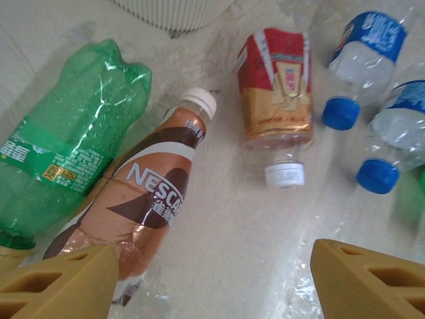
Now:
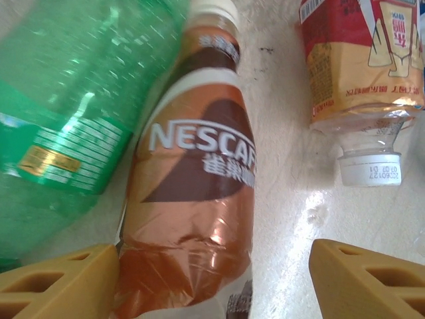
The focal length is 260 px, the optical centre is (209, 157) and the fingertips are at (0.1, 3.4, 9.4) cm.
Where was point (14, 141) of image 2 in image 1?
[40, 161]
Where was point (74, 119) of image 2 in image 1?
[75, 150]
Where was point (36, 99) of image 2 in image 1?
[54, 136]
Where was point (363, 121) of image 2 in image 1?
[271, 141]
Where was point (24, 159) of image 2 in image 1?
[45, 171]
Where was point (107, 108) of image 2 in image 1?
[95, 143]
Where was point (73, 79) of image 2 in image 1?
[75, 127]
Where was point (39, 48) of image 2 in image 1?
[57, 109]
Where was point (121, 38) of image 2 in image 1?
[107, 103]
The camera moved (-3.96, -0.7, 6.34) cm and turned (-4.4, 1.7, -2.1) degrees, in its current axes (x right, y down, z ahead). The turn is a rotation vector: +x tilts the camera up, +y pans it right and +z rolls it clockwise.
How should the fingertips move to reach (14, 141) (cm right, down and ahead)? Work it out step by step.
Same point in image 1: (40, 161)
Lens distortion: small, but the point shifts too little to triangulate reliably
Estimated depth ≈ 8.2 cm
Right of the camera = (x − centre x) × depth ÷ focal length = (14 − 209) × 8.2 ÷ 260 = -6.1 cm
Down from the camera = (y − centre y) × depth ÷ focal length = (141 − 157) × 8.2 ÷ 260 = -0.5 cm
Offset = (right, down, depth) − fingertips = (-6.1, -0.5, 8.2) − (0.1, 3.4, 9.4) = (-6.2, -3.9, -1.2) cm
Would closing now pinch that exact spot? no
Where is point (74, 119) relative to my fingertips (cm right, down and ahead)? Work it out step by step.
Same point in image 1: (75, 150)
Lens distortion: small, but the point shifts too little to triangulate reliably
Estimated depth ≈ 9.0 cm
Right of the camera = (x − centre x) × depth ÷ focal length = (74 − 209) × 9.0 ÷ 260 = -4.7 cm
Down from the camera = (y − centre y) × depth ÷ focal length = (119 − 157) × 9.0 ÷ 260 = -1.3 cm
Offset = (right, down, depth) − fingertips = (-4.7, -1.3, 9.0) − (0.1, 3.4, 9.4) = (-4.8, -4.7, -0.4) cm
Would closing now pinch that exact spot? no
